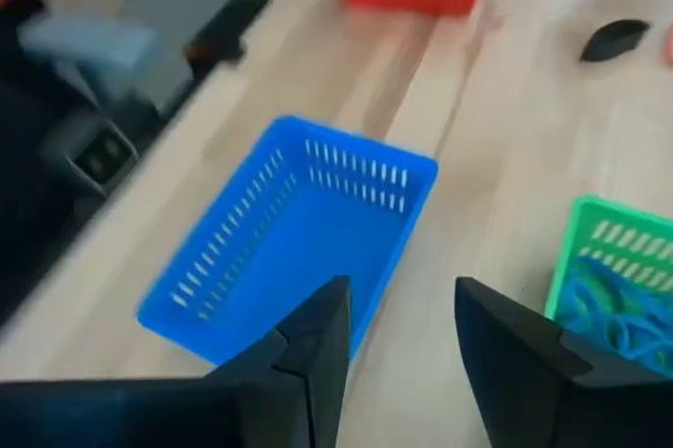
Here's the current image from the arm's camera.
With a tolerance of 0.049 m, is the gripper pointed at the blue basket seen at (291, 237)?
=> No.
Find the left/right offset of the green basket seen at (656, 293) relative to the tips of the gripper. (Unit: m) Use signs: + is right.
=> +0.162
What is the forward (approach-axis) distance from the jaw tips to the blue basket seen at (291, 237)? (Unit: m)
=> 0.167
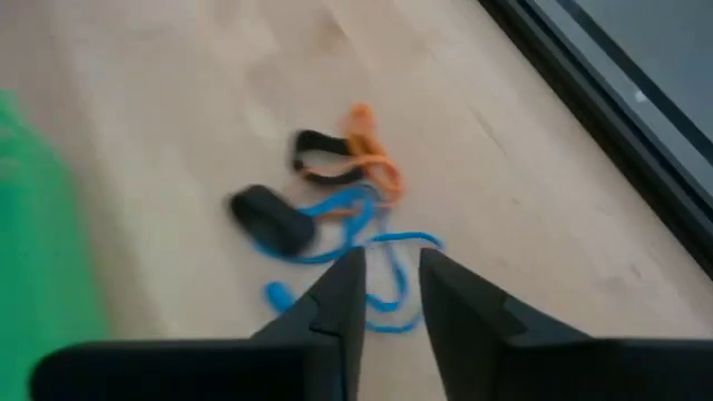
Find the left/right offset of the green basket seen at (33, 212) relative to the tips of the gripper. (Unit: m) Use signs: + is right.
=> -0.162
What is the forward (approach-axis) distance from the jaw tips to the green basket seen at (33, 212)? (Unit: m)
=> 0.058
